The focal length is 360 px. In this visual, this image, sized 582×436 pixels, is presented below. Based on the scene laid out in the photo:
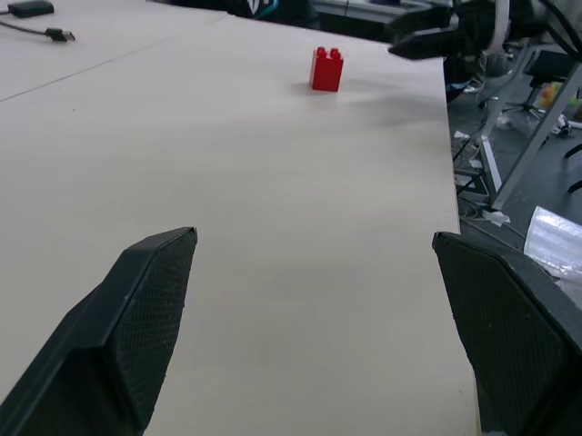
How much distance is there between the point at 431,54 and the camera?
396 mm

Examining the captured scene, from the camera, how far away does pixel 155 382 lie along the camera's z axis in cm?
7.3

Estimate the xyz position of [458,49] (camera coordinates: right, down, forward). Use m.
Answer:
(0.180, -0.183, 0.382)

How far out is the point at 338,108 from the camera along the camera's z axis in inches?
15.82

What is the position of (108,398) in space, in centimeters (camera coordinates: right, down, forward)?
(-3.1, 3.0, 6.0)

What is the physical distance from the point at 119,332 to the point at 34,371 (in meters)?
0.013

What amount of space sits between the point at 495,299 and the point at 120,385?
7.2 cm

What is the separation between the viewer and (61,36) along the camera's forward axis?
1.482 feet

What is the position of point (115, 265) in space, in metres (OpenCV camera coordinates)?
(-0.035, 0.009, 0.072)

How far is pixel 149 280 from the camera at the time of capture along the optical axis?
69mm

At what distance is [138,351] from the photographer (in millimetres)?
65

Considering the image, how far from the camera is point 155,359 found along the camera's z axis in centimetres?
7.2

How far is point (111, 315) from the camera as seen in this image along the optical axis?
0.059 meters

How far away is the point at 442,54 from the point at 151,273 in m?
0.424

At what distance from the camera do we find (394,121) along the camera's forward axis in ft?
1.276
